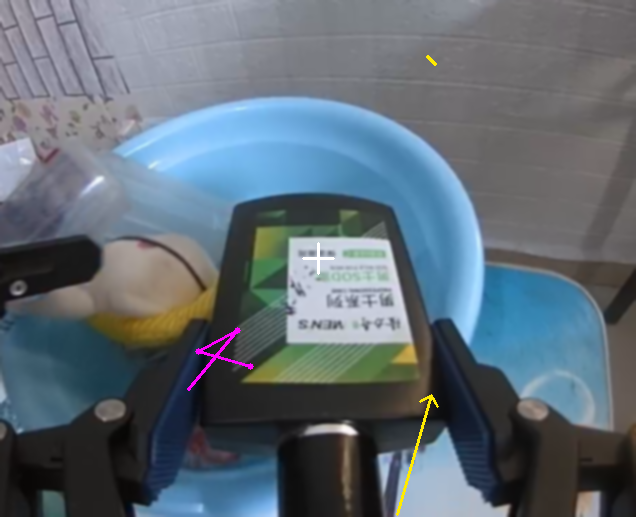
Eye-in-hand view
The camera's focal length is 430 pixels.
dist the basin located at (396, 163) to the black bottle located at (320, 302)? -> 141 millimeters
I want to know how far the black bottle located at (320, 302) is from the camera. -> 118 millimeters
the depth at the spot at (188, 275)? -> 212 millimeters
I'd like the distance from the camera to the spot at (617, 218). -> 675 millimeters
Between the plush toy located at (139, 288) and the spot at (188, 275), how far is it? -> 28 millimeters
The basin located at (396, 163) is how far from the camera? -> 234 millimeters
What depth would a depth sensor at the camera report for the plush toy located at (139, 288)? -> 192 millimeters
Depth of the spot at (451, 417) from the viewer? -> 95 millimeters
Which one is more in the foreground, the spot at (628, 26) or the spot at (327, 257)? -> the spot at (327, 257)
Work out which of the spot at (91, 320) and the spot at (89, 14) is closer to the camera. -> the spot at (91, 320)
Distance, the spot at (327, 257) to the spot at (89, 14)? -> 822 millimeters
